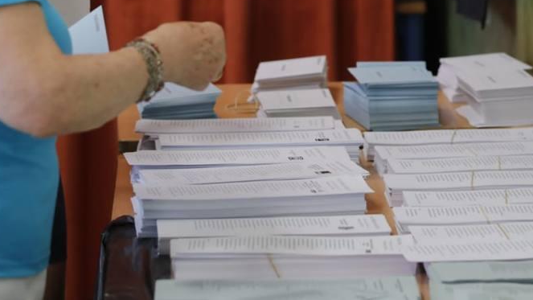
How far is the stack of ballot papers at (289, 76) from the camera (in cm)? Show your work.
Edges: (254, 77), (327, 70)
Real size ≈ 10.5 cm
Size in the image = √((327 - 254)² + (77 - 70)²) = 73 px
Focal length ≈ 3510 px
Distance = focal length · real size / size in the image = 3510 · 10.5 / 73 = 504.9 cm
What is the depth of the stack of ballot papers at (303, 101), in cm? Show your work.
Edges: (256, 101), (335, 103)
Real size ≈ 11.0 cm
Size in the image = √((335 - 256)² + (103 - 101)²) = 79 px
Distance = focal length · real size / size in the image = 3510 · 11.0 / 79 = 488.7 cm
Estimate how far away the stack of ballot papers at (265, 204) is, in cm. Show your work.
Edges: (133, 210), (365, 198)
Real size ≈ 29.4 cm
Size in the image = √((365 - 133)² + (210 - 198)²) = 232 px
Distance = focal length · real size / size in the image = 3510 · 29.4 / 232 = 444.8 cm
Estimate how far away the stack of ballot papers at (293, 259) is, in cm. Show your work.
Edges: (170, 258), (406, 256)
Real size ≈ 29.1 cm
Size in the image = √((406 - 170)² + (258 - 256)²) = 236 px
Distance = focal length · real size / size in the image = 3510 · 29.1 / 236 = 432.8 cm
